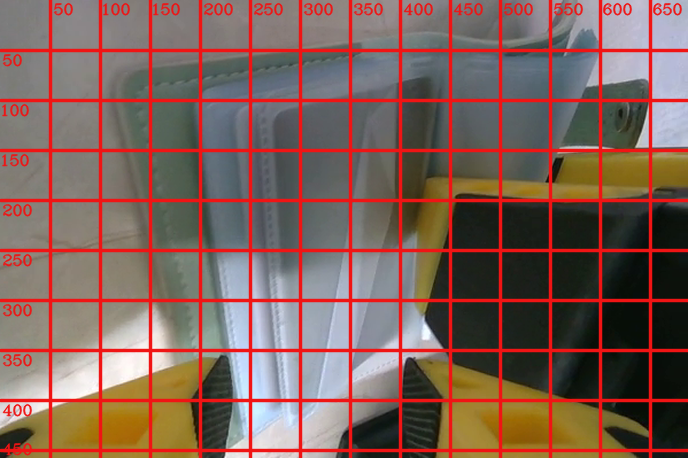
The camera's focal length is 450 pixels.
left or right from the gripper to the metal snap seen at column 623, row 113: Right
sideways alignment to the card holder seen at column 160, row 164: Left by 1.3 inches
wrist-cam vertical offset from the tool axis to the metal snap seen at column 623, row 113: Up by 1.5 inches
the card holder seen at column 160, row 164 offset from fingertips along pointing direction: 0.7 inches
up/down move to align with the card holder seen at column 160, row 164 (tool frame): Up by 1.6 inches
